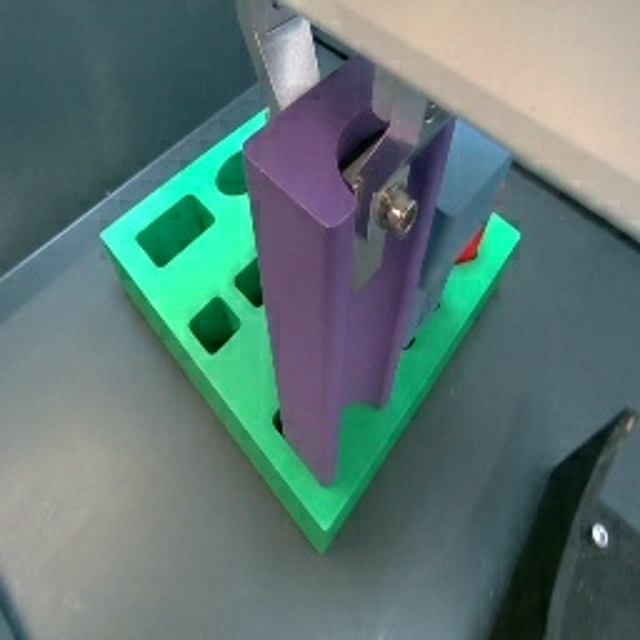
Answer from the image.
Relative to the camera, the surface at (461, 518) sits at a depth of 10.2 inches.
Seen from the camera, of the surface at (181, 103) and the surface at (483, 33) the further one is the surface at (181, 103).
The range from the camera to the surface at (208, 388) is 10.0 inches.
